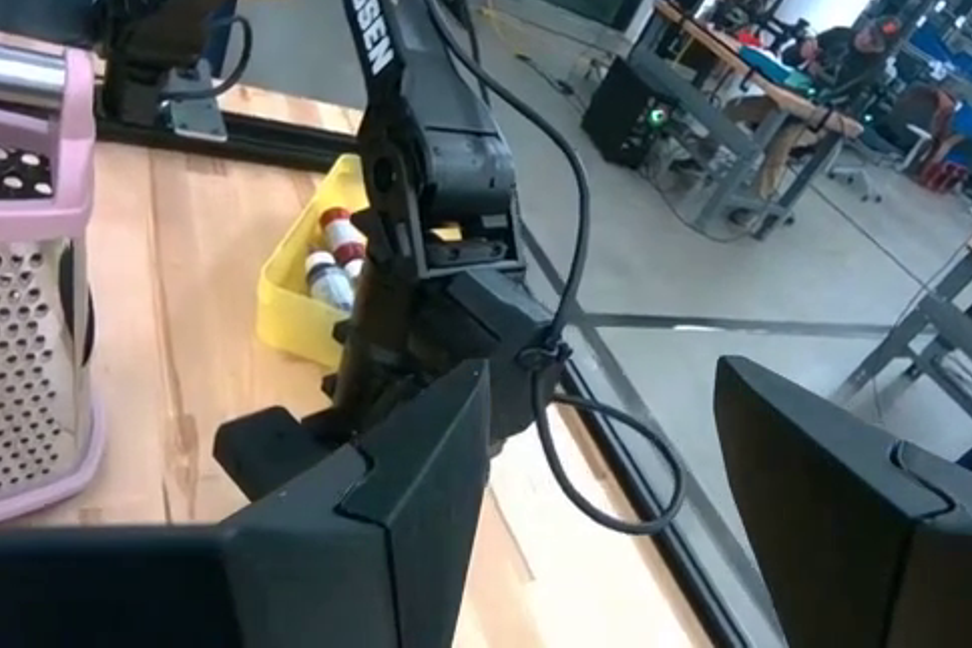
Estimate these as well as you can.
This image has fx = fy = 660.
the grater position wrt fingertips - 28.3cm left, then 11.8cm down, then 18.3cm forward
